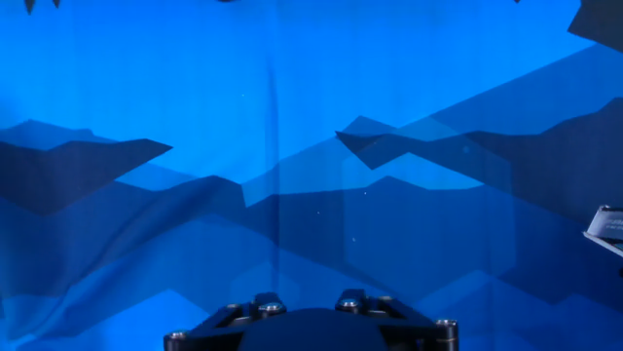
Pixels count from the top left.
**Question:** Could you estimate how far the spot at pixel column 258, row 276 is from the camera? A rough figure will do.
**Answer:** 45 cm.

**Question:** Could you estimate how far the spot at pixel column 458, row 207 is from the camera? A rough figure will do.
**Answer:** 44 cm.

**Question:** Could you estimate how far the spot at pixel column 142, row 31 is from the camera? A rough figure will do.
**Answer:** 46 cm.

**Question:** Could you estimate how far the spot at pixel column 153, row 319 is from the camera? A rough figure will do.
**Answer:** 45 cm.

